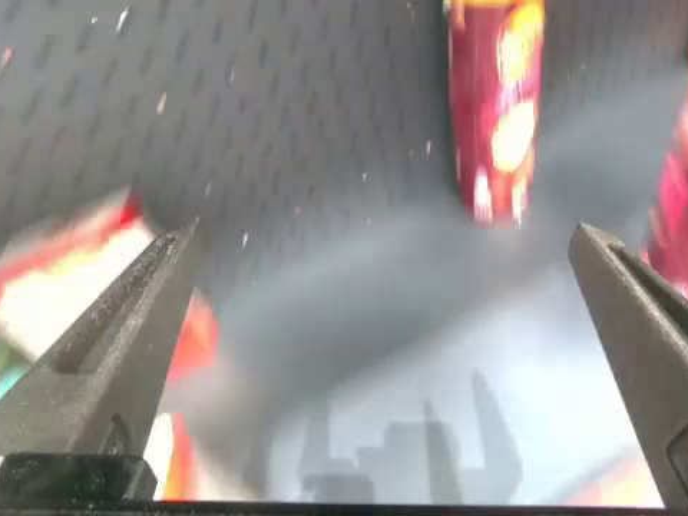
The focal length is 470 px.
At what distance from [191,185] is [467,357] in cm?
24.7

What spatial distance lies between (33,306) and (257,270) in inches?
7.11

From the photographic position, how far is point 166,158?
34.6cm

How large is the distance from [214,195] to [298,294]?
112mm

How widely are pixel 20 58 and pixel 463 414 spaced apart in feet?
1.149

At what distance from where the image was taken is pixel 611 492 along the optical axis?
0.860 feet

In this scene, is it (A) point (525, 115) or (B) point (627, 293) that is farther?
(A) point (525, 115)

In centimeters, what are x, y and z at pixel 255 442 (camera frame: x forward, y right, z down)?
(32.3, -6.1, 12.8)

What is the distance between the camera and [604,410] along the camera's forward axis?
0.295 meters

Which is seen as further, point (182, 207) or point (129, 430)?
point (182, 207)

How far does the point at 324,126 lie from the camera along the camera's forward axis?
39.0cm

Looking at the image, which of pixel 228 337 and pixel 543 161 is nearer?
pixel 228 337

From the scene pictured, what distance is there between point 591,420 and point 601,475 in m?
0.034

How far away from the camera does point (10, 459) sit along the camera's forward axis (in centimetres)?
6.2

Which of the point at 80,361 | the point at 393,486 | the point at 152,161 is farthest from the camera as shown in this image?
the point at 152,161

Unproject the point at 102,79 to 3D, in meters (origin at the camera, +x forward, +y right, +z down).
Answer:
(0.300, -0.154, -0.114)

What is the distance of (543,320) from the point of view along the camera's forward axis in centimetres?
34.9

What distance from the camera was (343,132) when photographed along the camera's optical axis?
0.401 m

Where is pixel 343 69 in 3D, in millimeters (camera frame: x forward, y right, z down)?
(368, 0, -148)

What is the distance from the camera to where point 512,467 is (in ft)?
0.919

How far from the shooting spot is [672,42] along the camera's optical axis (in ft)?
1.735

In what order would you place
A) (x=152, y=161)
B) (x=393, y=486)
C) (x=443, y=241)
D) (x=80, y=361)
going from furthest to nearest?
1. (x=443, y=241)
2. (x=152, y=161)
3. (x=393, y=486)
4. (x=80, y=361)

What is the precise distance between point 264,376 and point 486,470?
0.171 meters
